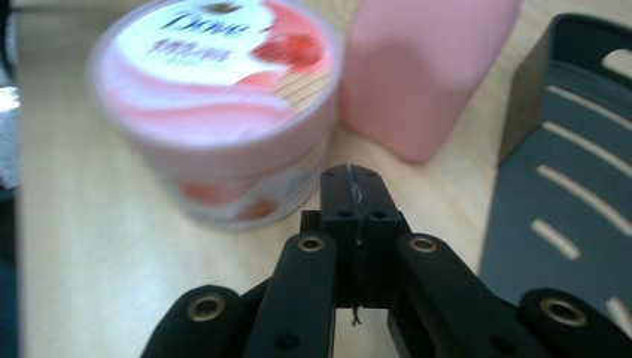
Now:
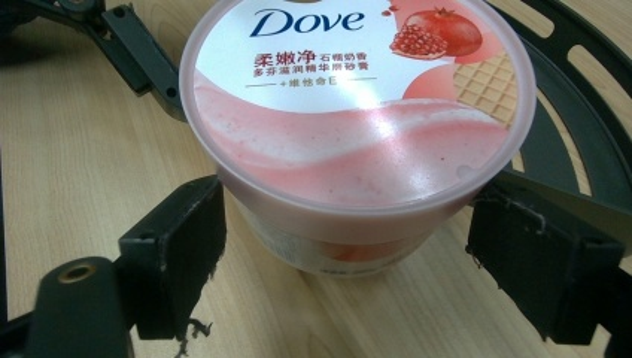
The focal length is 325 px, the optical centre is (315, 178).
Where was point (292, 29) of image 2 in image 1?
moved
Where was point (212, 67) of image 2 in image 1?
moved
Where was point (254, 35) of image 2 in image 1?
moved
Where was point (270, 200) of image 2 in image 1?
moved
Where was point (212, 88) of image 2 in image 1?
moved
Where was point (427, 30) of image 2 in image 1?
moved
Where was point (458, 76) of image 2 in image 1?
moved
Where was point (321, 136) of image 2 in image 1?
moved
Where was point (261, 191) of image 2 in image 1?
moved
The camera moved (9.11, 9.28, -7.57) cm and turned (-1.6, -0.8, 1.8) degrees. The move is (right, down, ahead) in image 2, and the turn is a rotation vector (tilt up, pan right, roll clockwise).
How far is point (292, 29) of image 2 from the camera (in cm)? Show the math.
In image 1: it moved, so can't triangulate
Depth by eye ≈ 8.3 cm
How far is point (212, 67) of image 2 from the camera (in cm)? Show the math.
In image 1: it moved, so can't triangulate
Depth by eye ≈ 7.8 cm
